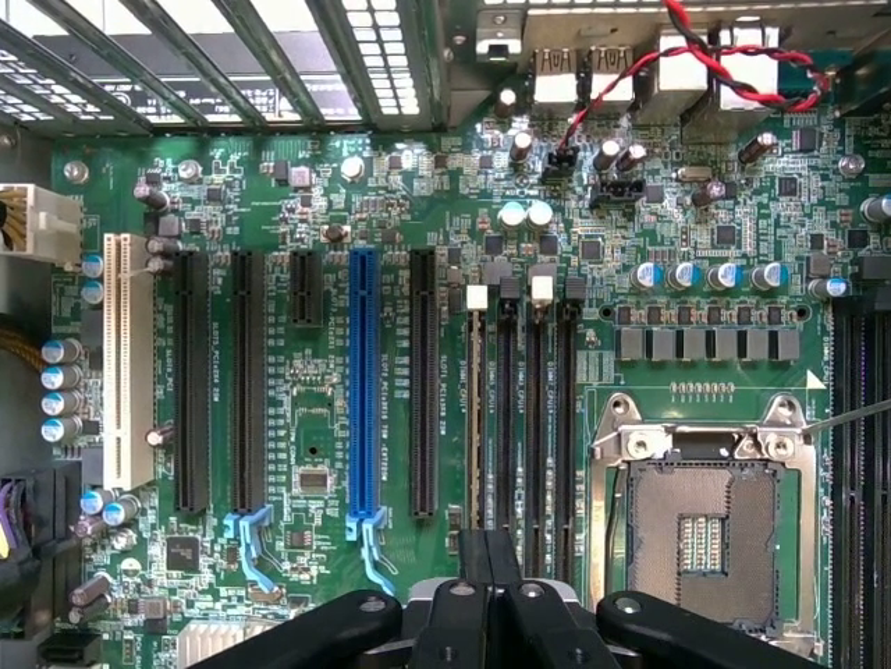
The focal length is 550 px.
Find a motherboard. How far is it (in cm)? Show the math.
Pixel: (364, 347)
Endpoints: (47, 388), (856, 383)
Apparent span = √((856 - 47)² + (388 - 383)²) = 809 px
Physical span ≈ 27.7 cm
Depth = focal length · physical span / apparent span = 550 · 27.7 / 809 = 18.8 cm
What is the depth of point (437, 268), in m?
0.192
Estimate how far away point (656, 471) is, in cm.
18.7
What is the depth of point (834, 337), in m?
0.186
